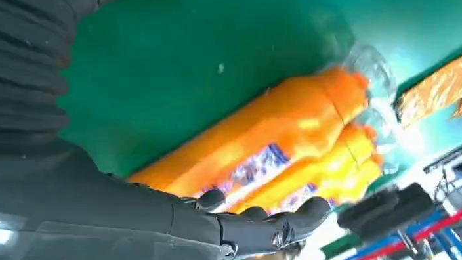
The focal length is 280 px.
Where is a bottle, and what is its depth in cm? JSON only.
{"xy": [282, 130], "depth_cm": 25.2}
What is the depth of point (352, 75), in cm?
26.6
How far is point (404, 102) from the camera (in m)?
0.398
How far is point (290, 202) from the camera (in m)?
0.378
